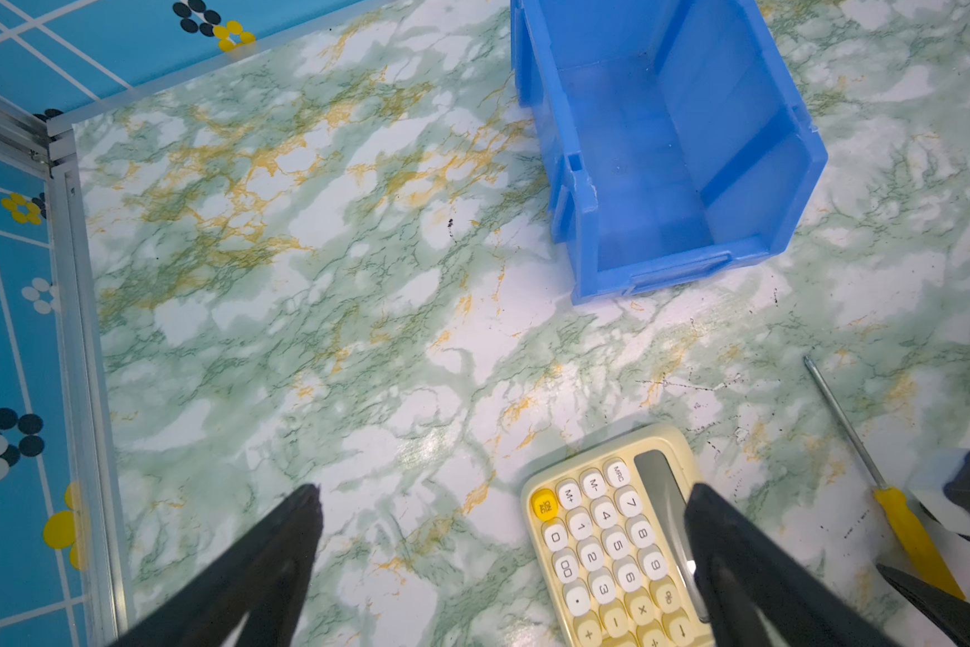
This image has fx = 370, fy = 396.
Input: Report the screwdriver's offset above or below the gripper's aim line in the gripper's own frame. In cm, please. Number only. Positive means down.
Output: +17.7
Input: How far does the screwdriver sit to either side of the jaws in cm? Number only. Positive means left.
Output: -29.3
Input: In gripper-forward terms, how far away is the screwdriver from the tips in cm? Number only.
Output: 9.6
